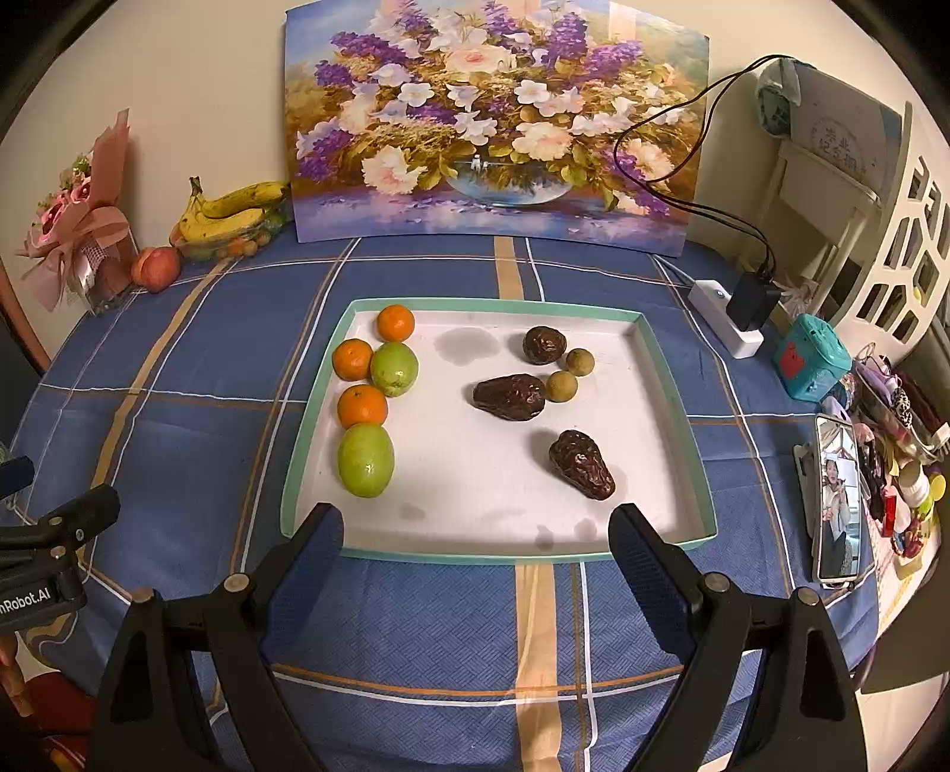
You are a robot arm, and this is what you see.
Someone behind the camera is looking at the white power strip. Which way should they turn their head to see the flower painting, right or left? Left.
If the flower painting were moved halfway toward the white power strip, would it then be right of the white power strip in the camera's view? No.
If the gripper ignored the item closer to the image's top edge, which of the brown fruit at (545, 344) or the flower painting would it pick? The brown fruit.
